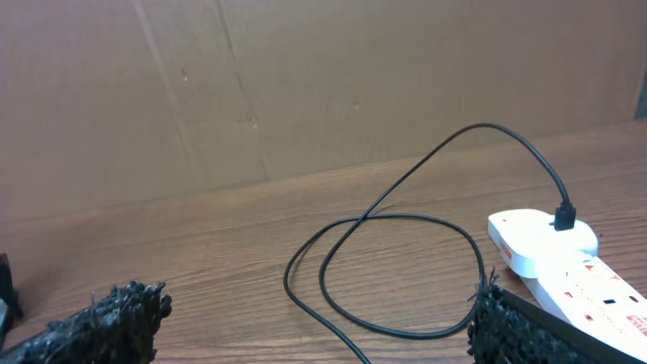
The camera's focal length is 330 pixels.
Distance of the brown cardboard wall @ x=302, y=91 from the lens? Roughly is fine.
0.59 metres.
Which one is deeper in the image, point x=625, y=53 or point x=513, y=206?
Point x=625, y=53.
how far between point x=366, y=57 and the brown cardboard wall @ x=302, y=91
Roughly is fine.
0.13 metres.
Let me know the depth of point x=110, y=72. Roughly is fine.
0.60 metres.
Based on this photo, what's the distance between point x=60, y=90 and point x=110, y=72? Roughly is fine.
0.11 metres.
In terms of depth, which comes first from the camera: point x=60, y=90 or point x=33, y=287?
Point x=33, y=287.
